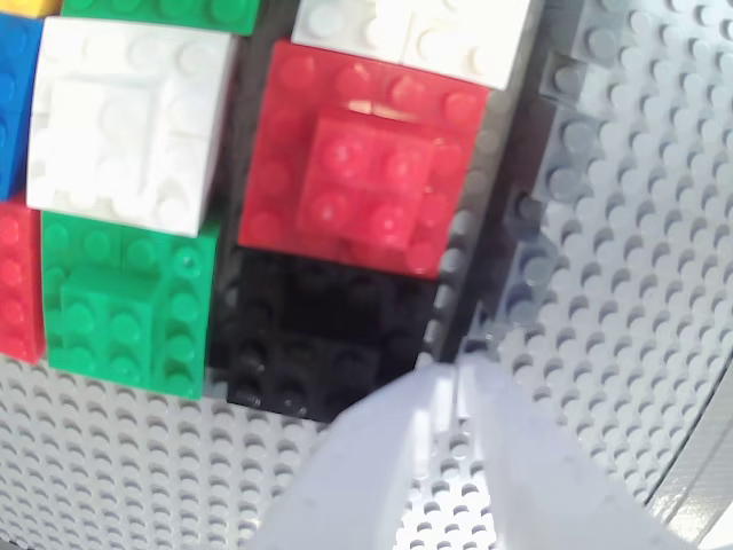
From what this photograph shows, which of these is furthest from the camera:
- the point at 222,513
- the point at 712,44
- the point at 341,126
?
the point at 222,513

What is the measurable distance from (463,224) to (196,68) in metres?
0.059

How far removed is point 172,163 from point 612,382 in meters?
0.112

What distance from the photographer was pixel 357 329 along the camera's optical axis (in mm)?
103

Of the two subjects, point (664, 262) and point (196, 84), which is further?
point (664, 262)

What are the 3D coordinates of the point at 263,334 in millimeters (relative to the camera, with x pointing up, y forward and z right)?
(-14, 101, -23)

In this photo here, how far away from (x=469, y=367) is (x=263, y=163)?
0.051m

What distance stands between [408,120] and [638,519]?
0.210ft

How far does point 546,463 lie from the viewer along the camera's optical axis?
0.263ft

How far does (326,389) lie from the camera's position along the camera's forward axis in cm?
10.5

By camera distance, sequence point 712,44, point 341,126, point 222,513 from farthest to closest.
point 222,513, point 712,44, point 341,126

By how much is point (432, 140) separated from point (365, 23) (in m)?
0.019

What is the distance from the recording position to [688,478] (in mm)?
163

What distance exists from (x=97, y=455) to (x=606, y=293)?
0.133 m

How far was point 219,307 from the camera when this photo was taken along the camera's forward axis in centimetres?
12.0

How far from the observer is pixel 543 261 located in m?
0.104

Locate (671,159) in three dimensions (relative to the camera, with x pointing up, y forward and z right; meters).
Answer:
(0.019, 0.118, 0.056)

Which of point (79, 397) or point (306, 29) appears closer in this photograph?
point (306, 29)

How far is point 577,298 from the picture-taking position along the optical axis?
0.132 meters

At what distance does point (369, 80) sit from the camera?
0.086m

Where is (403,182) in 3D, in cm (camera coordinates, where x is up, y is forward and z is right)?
(0.9, 8.4, 0.0)

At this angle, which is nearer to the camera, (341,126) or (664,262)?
(341,126)

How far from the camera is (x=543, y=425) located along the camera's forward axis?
89 mm
